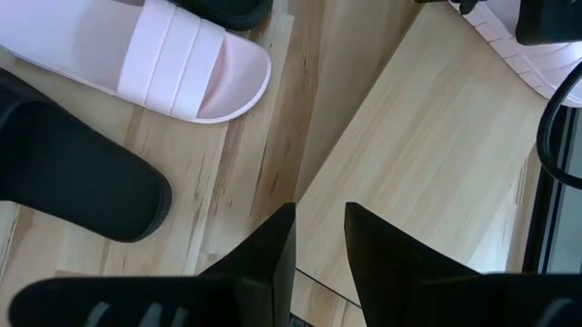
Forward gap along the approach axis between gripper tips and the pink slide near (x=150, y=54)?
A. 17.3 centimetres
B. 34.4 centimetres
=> A. 17.3 centimetres
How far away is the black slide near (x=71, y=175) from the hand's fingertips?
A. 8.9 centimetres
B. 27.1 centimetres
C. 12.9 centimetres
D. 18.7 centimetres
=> B. 27.1 centimetres
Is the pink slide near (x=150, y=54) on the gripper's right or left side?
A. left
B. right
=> A. left
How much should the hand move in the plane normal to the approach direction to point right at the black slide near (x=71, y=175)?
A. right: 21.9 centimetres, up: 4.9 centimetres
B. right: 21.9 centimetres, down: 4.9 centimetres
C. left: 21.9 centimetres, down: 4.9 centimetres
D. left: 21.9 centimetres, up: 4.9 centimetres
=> C. left: 21.9 centimetres, down: 4.9 centimetres
